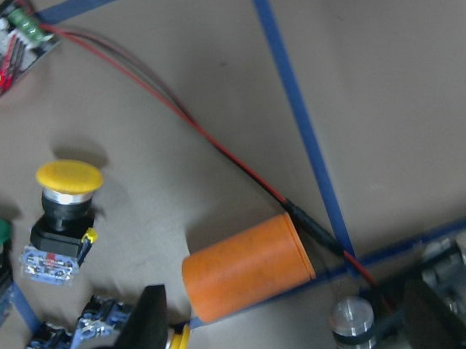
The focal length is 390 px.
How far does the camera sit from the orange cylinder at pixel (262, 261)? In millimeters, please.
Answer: About 252 mm from the camera.
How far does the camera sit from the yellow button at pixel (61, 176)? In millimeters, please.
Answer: About 237 mm from the camera.
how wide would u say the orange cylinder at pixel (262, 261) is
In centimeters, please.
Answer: The orange cylinder at pixel (262, 261): about 4.5 cm.
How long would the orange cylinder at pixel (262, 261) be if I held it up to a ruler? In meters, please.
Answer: About 0.081 m, I think.
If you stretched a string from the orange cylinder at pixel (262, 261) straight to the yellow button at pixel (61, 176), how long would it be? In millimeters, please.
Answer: About 135 mm apart.
